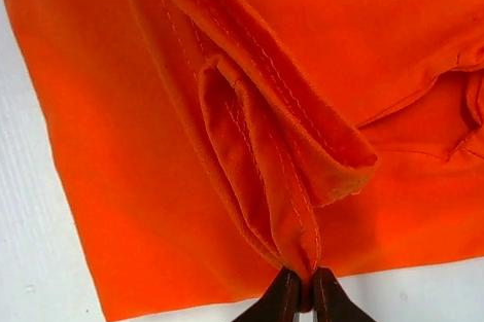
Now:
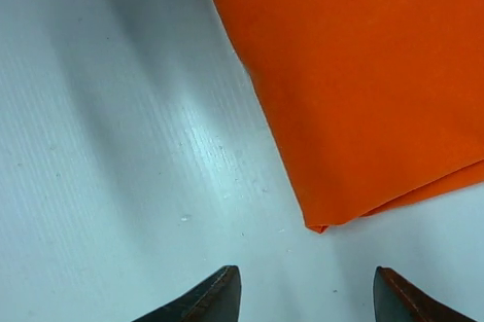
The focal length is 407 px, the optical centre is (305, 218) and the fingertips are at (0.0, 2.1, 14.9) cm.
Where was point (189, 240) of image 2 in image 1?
[30, 310]
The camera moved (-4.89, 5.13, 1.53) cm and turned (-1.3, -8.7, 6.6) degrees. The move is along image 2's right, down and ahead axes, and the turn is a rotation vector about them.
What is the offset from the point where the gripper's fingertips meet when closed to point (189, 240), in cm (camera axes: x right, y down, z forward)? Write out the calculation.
Same point in image 1: (30, 310)
Lens distortion: small
With the camera's turn undone = (30, 310) rotated by (1.3, 8.7, -6.6) degrees = (124, 318)
Disparity in y = 318 - 240 = 78 px
Pixels from centre = 318 - 218 = 100 px
Depth = (focal length * move down - pixels from centre * move ahead) / disparity = (407 * 5.13 - 100 * 1.53) / 78 = (2087.91 - 153) / 78 = 1934.91 / 78 = 24.8 cm
Right of the camera = (x - centre x) * depth / focal length = (189 - 305) * 24.8 / 407 = -7.1 cm
Down from the camera = (y - centre y) * depth / focal length = (240 - 218) * 24.8 / 407 = 1.3 cm
Offset = (right, down, depth) - fingertips = (-7.1, 1.3, 24.8) - (0.0, 2.1, 14.9) = (-7.1, -0.8, 9.9) cm
Between the fingers? no
